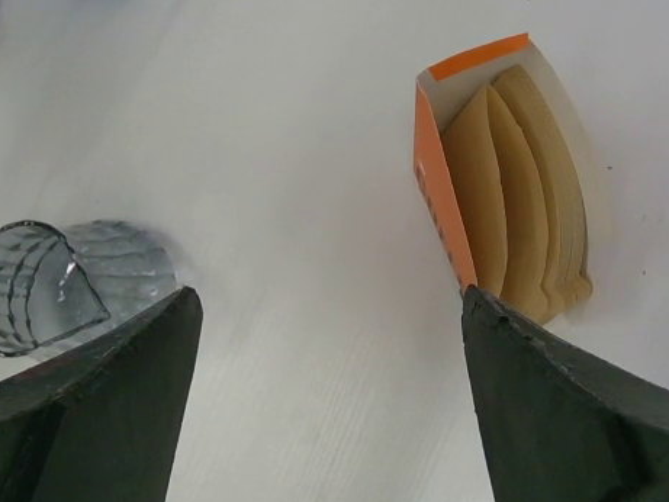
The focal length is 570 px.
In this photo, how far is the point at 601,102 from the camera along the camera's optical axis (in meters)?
0.355

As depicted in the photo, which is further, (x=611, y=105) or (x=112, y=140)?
(x=112, y=140)

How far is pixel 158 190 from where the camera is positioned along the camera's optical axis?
0.414 meters

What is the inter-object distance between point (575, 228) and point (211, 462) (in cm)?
26.5

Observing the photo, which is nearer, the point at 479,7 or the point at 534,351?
the point at 534,351

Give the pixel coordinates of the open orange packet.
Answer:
(434,193)

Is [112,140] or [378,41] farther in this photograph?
[112,140]

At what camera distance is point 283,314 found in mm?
378

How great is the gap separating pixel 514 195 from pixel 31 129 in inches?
14.89

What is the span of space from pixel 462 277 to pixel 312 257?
10.5cm

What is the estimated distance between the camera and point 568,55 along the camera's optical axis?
36.4 centimetres

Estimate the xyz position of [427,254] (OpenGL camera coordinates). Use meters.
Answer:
(0.059, -0.002, -0.364)

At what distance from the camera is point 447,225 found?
30.2cm

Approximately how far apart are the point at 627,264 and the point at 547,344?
10.58 inches

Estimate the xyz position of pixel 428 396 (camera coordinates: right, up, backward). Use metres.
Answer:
(0.058, -0.089, -0.350)

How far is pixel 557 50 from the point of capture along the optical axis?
0.366 m

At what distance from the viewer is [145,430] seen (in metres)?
0.108

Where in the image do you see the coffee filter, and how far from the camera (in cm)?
(530, 198), 27.1 cm

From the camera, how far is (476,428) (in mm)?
341

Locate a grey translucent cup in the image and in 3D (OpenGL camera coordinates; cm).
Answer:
(34,285), at (-19.5, -2.2, -37.2)
